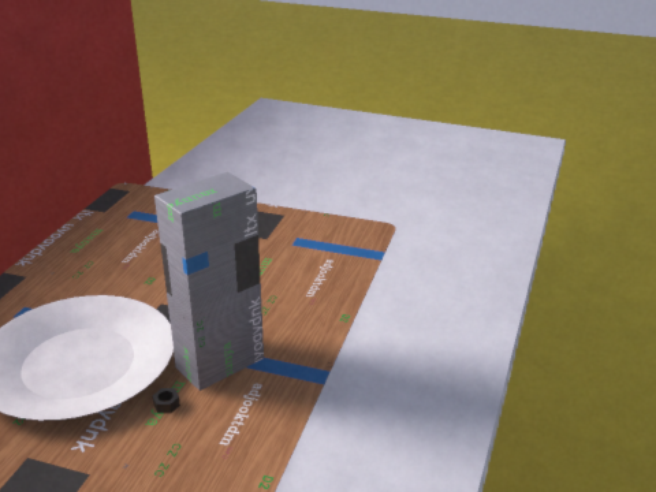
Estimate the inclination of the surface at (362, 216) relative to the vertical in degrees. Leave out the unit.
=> 89
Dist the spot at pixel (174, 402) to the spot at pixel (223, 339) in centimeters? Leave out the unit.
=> 6.4
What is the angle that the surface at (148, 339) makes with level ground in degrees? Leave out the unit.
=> 19
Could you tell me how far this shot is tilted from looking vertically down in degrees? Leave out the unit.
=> 59
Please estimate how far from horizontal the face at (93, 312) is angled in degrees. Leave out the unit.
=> 18
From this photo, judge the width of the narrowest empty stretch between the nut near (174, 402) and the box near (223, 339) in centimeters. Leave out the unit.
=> 1.9
